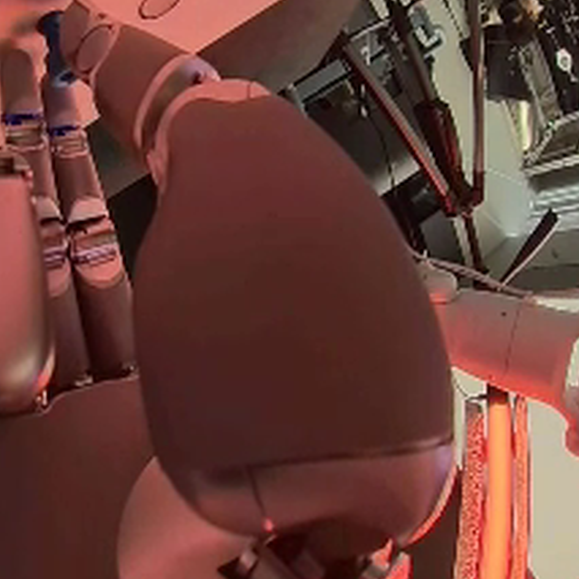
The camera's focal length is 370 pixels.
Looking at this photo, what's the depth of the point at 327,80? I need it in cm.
133.6

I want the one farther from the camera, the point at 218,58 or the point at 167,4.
point at 218,58

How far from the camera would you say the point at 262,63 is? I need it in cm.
37.9

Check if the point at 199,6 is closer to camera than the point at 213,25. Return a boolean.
true

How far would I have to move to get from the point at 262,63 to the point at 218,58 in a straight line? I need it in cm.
12.8

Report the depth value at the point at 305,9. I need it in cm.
29.1

